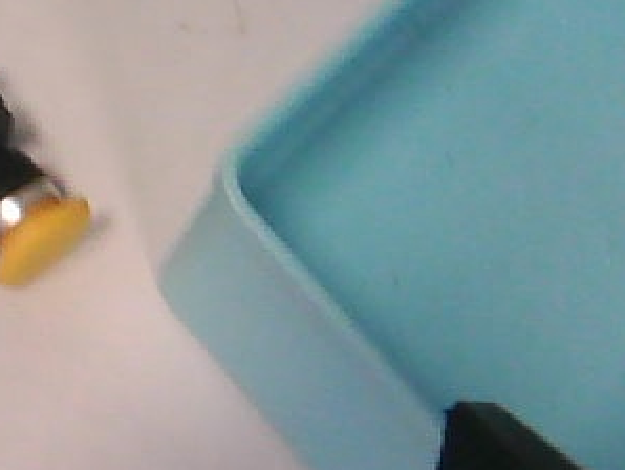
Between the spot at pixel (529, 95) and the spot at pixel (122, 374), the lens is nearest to the spot at pixel (122, 374).
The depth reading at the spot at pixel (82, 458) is 0.321 meters.
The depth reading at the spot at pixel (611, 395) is 0.401 meters.
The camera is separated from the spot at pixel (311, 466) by 0.345 meters.
